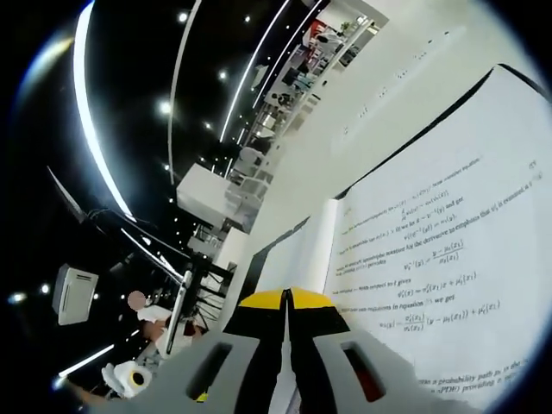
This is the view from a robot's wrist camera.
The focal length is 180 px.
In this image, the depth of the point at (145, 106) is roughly 186.2 centimeters.
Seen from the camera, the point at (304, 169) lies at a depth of 35.4 centimeters.
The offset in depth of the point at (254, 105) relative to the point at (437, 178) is 471.0 centimeters.
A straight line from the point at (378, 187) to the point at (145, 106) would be 323.8 centimeters long.
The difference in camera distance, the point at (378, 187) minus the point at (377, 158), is -3.2 centimeters.
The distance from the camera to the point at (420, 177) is 7.7 centimeters.
